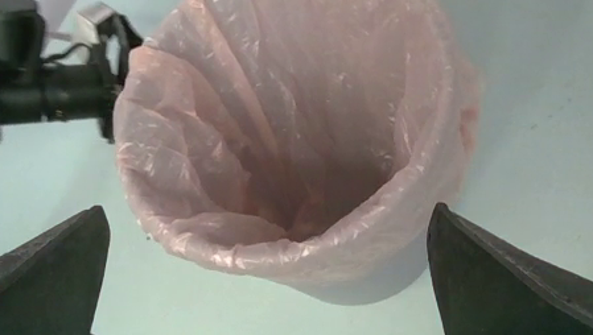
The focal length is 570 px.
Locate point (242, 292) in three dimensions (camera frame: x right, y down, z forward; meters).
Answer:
(-0.061, 0.138, 0.633)

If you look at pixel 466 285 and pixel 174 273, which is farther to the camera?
pixel 174 273

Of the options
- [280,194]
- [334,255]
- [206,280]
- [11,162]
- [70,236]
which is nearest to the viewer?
[70,236]

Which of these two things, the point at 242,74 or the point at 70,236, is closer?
the point at 70,236

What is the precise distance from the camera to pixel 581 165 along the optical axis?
0.580 meters

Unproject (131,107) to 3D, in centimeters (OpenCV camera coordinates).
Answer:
(-12.3, -4.5, 41.7)

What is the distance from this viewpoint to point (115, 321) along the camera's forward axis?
0.664m

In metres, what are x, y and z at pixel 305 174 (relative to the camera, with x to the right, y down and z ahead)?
(0.008, 0.007, 0.574)

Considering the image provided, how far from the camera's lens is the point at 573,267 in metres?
0.545

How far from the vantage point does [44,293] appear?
0.346ft

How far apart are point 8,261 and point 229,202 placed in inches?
14.95

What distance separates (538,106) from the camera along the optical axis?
61.9 centimetres

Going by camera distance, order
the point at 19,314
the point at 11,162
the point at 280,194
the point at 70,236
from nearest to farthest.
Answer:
1. the point at 19,314
2. the point at 70,236
3. the point at 280,194
4. the point at 11,162

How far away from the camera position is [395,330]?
0.569 meters

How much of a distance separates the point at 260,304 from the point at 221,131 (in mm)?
224

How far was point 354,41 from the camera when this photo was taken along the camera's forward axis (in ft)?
1.525

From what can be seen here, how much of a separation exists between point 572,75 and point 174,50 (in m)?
0.427

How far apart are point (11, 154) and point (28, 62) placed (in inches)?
14.30

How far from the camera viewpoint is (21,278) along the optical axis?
0.316 ft

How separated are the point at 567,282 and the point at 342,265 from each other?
285 millimetres

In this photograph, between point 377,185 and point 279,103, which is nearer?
point 279,103

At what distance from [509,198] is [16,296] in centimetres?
56.0

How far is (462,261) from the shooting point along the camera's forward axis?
0.409 feet
